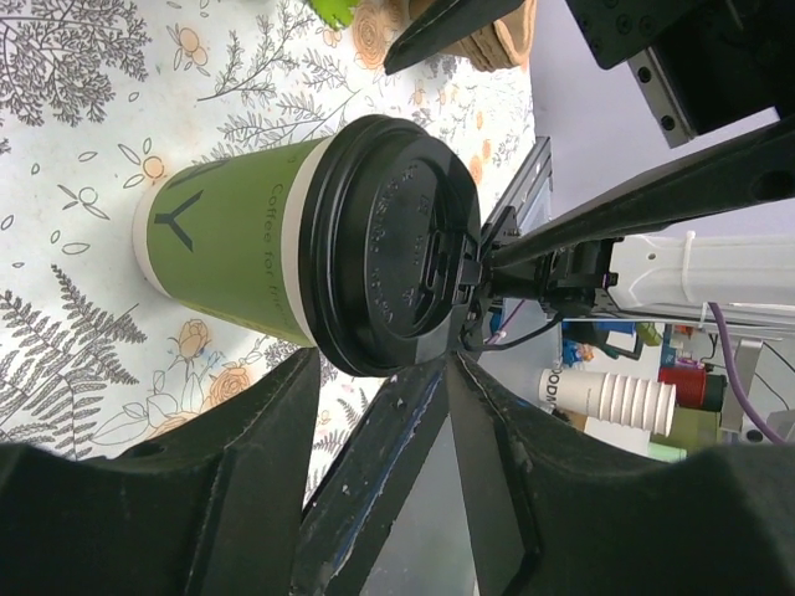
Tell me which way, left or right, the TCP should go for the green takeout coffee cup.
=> Left.
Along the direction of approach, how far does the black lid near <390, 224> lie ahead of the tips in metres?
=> 0.030 m.
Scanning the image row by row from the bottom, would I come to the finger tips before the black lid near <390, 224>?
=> Yes.
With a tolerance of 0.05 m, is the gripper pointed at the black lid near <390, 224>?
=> Yes.
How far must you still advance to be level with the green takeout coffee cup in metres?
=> 0.018 m.
